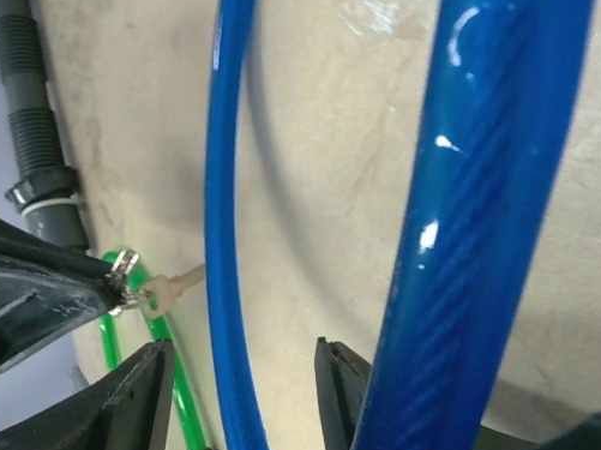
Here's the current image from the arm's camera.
Prompt: Measure how far the key is from the gripper's fingertips. [cm] Just the number.
Response: 10.2

